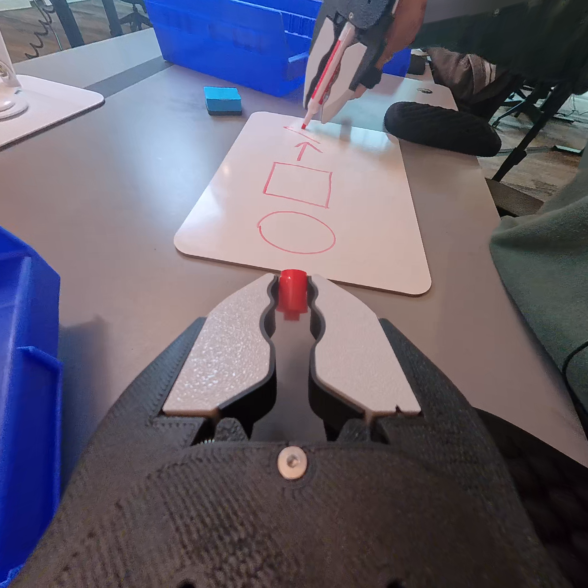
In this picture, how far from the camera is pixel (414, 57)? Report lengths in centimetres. about 77.8 cm
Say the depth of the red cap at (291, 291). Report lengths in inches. about 5.3 in
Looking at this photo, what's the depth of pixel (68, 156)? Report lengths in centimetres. about 27.3 cm
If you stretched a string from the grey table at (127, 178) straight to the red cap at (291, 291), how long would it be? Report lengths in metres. about 0.248 m
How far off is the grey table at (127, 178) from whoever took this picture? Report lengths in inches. about 10.3 in
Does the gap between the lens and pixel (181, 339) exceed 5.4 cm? yes
